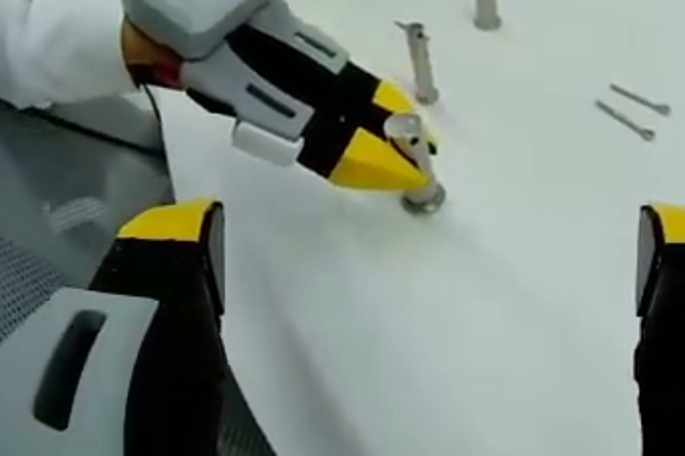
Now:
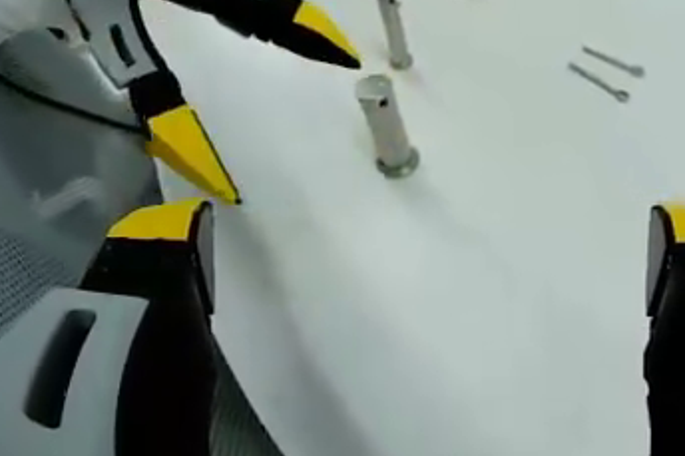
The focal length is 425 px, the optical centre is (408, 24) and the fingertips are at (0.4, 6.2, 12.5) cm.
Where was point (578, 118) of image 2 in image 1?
[603, 157]
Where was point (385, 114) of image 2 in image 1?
[414, 152]
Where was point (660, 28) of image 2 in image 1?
out of view
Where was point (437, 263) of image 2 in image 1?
[461, 302]
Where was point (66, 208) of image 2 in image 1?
[77, 222]
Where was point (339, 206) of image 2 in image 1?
[363, 243]
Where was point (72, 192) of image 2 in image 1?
[83, 208]
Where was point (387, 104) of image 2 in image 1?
[417, 142]
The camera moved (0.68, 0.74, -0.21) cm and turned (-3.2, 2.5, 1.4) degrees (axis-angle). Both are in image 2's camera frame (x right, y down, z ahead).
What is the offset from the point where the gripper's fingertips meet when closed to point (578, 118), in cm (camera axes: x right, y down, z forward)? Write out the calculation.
Match in image 1: (603, 157)
Lens distortion: too large to triangulate
Depth ≈ 24.4 cm
Right of the camera ≈ 10.5 cm
Down from the camera ≈ 5.8 cm
Offset = (right, down, depth) - fingertips = (10.5, 5.8, 24.4) - (0.4, 6.2, 12.5) = (10.1, -0.4, 11.9) cm
Between the fingers? no
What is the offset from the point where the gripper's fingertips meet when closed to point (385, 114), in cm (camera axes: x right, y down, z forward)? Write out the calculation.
Match in image 1: (414, 152)
Lens distortion: too large to triangulate
Depth ≈ 20.9 cm
Right of the camera = (x - centre x) × depth / focal length = (385 - 408) × 20.9 / 425 = -1.1 cm
Down from the camera = (y - centre y) × depth / focal length = (114 - 24) × 20.9 / 425 = 4.4 cm
Offset = (right, down, depth) - fingertips = (-1.1, 4.4, 20.9) - (0.4, 6.2, 12.5) = (-1.5, -1.8, 8.4) cm
Between the fingers? no
